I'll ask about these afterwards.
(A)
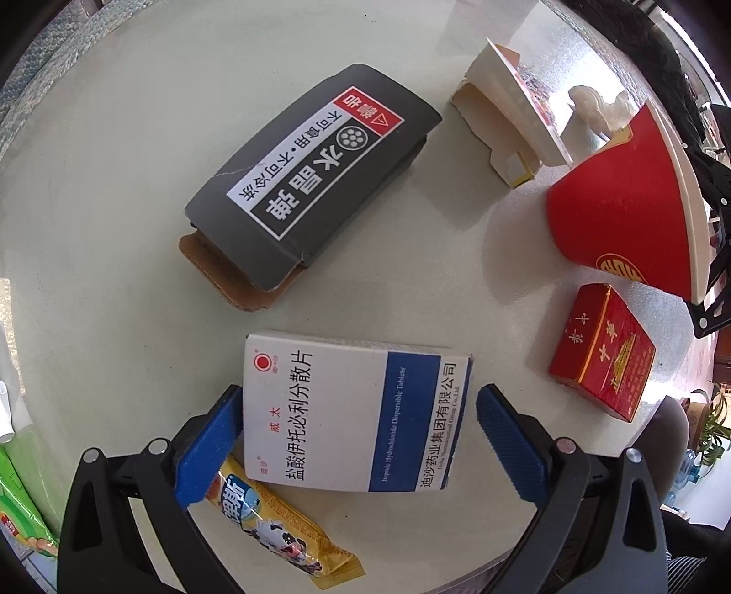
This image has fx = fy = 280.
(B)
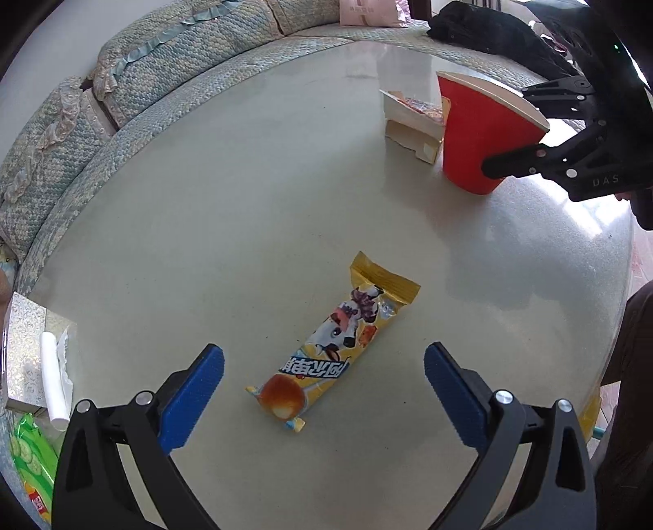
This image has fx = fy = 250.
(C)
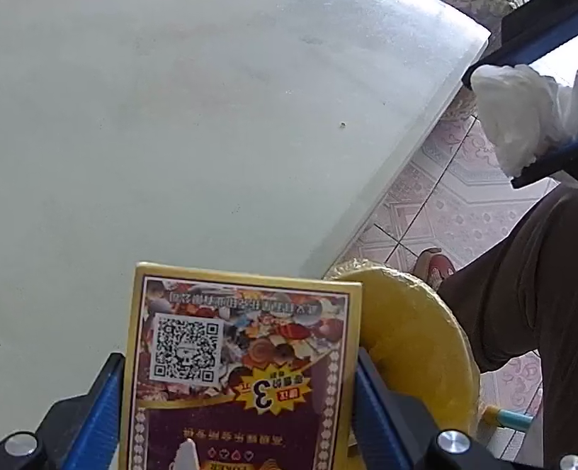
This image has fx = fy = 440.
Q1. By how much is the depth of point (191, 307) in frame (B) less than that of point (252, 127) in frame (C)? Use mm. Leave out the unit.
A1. 132

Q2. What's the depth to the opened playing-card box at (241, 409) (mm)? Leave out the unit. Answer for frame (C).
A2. 102

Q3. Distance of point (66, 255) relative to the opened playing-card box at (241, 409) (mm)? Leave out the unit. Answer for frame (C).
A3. 206

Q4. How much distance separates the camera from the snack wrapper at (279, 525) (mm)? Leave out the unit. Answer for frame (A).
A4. 90

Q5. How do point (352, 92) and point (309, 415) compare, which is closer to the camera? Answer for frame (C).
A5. point (309, 415)

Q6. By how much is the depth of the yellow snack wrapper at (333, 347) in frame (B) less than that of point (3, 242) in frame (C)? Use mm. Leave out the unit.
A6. 133

